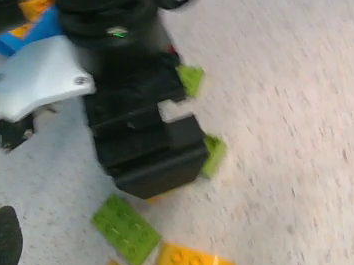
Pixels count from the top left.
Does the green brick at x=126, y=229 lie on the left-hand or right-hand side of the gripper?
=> left
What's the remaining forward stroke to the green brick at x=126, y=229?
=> approximately 0.169 metres
